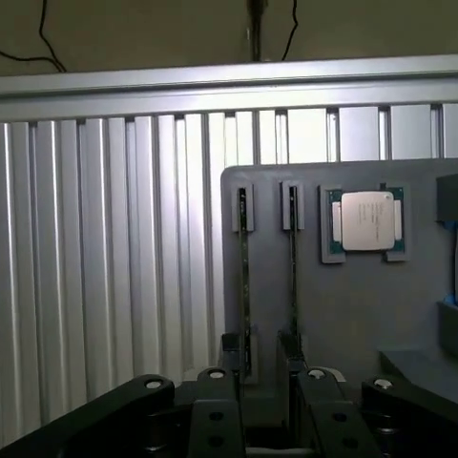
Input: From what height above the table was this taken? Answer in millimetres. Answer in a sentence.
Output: It's 295 mm up.
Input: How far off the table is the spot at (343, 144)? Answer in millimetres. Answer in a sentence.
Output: It's 0 mm up.
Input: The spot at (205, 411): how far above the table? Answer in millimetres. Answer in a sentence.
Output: Its height is 210 mm.
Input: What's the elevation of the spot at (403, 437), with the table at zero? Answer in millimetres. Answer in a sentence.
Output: Its height is 203 mm.
